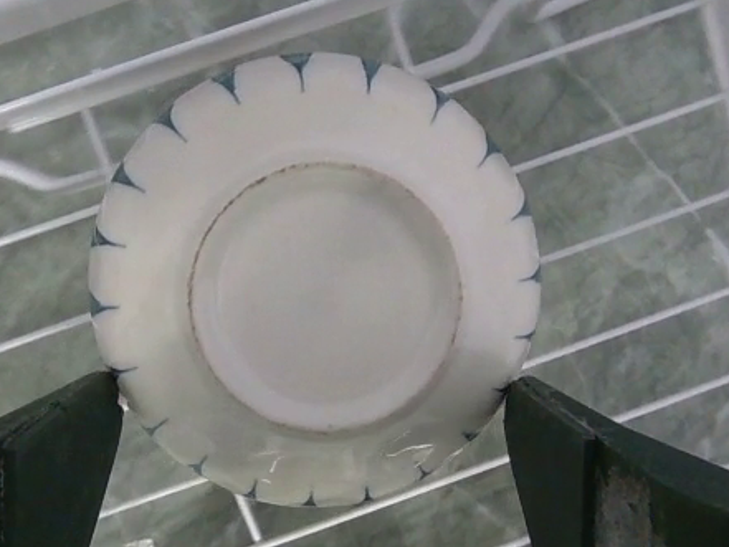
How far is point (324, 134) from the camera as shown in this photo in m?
0.124

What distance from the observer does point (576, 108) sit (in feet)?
0.754

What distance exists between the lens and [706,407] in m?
0.243

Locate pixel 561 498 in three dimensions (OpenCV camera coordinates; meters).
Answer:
(0.035, 0.040, 0.116)

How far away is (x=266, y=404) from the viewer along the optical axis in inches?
5.06

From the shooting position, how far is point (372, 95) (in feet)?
0.409

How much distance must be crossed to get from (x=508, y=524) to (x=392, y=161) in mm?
167

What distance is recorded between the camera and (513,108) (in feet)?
0.745

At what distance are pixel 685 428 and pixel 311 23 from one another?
0.194 metres

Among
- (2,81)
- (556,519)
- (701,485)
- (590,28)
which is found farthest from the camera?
(590,28)

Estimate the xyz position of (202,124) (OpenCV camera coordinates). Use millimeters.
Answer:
(-31, -28, 123)

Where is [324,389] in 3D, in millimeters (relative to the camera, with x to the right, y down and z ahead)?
(-8, 23, 129)

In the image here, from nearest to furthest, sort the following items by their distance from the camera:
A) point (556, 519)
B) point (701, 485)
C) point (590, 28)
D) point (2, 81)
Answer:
point (701, 485) < point (556, 519) < point (2, 81) < point (590, 28)

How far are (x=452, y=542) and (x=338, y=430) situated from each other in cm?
13.1

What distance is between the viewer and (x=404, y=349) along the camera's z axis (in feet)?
0.429

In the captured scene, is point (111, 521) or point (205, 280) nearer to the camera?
point (205, 280)

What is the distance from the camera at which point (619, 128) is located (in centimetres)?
23.2

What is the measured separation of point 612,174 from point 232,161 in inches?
6.17

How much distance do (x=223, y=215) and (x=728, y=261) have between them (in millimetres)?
196

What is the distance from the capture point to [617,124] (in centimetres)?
23.2

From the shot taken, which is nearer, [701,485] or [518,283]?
[701,485]

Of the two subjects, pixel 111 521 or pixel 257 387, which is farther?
pixel 111 521

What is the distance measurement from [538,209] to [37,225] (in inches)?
6.70
